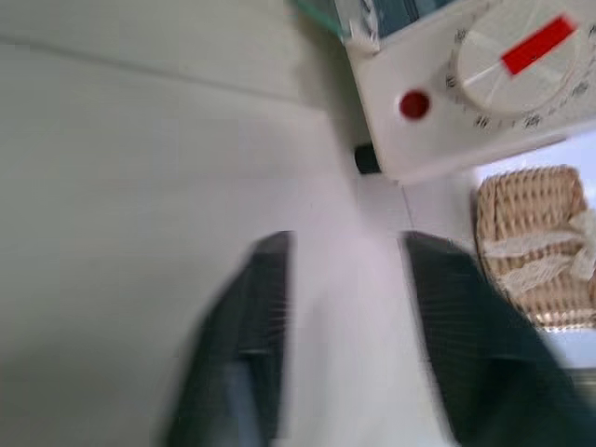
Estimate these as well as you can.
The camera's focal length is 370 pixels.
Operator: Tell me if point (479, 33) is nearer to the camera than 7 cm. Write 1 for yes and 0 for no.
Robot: 0
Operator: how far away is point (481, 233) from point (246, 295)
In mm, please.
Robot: around 390 mm
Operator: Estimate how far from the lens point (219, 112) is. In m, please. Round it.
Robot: around 0.13 m
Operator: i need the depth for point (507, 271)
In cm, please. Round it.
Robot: around 39 cm
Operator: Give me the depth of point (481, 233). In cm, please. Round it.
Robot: around 40 cm
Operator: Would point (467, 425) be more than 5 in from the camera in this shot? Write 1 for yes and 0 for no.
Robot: 0
